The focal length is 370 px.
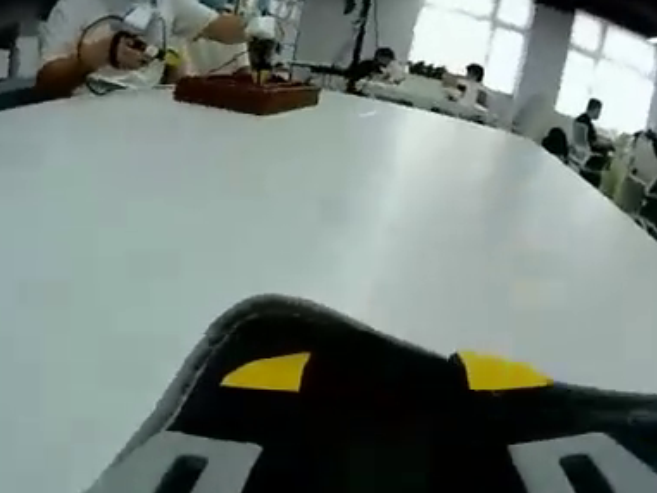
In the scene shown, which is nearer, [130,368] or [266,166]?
[130,368]

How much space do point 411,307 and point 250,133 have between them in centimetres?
42.1

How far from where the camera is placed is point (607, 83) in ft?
13.272

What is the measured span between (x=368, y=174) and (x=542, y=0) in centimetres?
588.5

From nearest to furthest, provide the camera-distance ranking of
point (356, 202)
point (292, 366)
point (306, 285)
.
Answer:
point (292, 366) < point (306, 285) < point (356, 202)

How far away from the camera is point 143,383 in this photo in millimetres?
134

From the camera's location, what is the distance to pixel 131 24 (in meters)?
0.647

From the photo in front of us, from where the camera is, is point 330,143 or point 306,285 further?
point 330,143

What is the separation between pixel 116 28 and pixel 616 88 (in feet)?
20.856

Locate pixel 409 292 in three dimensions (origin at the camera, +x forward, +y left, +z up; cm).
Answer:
(22.5, -5.0, -2.9)

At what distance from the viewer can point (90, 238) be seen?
21.6 cm

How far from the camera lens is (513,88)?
15.036ft

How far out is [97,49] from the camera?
0.670 metres

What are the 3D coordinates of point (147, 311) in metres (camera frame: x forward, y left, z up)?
(0.173, 0.095, -0.036)

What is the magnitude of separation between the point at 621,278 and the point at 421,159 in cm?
36.1

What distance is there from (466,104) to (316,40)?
301.5 cm

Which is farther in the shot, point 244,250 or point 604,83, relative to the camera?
point 604,83

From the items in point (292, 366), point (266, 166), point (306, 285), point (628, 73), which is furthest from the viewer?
point (628, 73)

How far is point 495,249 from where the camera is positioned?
0.974ft

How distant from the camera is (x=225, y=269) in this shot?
218 millimetres

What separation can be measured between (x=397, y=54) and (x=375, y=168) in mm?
5262

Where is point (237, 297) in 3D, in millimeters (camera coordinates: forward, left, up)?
(198, 51, -29)

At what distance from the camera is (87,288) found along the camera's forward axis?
17.4 centimetres
